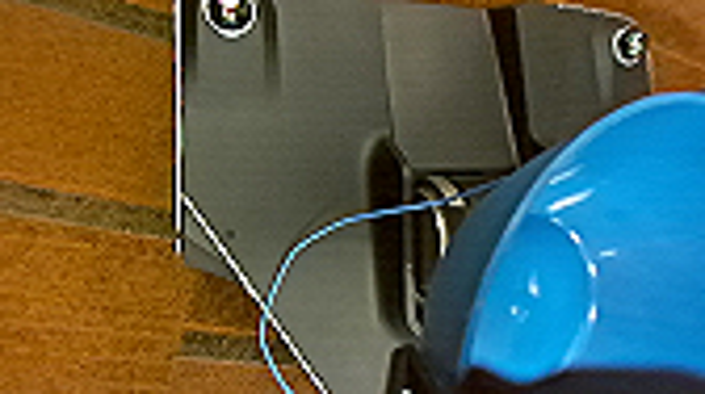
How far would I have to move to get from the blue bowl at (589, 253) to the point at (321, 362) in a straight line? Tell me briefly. It comes to 26 centimetres.
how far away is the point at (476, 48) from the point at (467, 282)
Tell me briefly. ~48 centimetres
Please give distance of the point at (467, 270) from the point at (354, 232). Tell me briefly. Roughly 23 centimetres.
